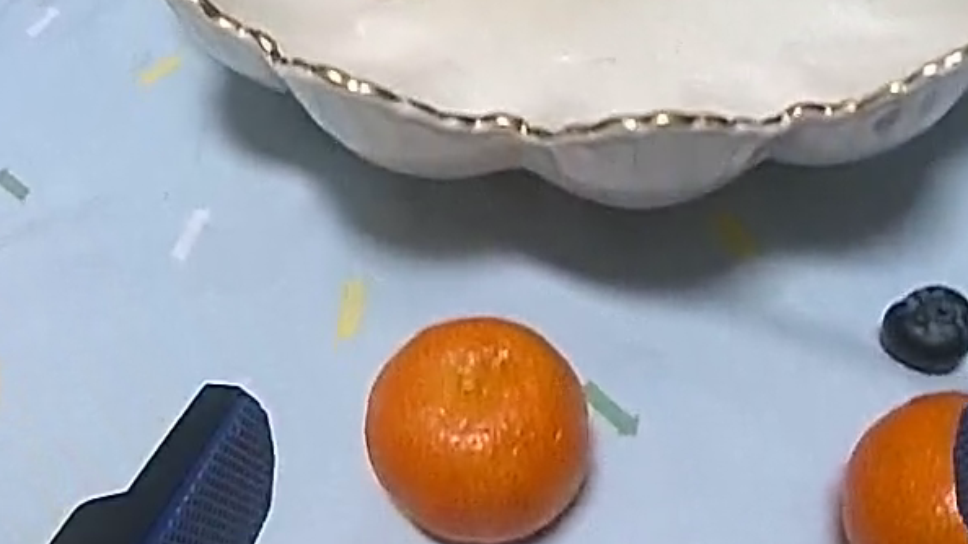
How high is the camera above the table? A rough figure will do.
around 195 mm
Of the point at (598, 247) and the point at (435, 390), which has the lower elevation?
the point at (598, 247)
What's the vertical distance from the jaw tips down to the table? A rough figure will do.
around 76 mm
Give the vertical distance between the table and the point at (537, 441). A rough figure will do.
around 26 mm
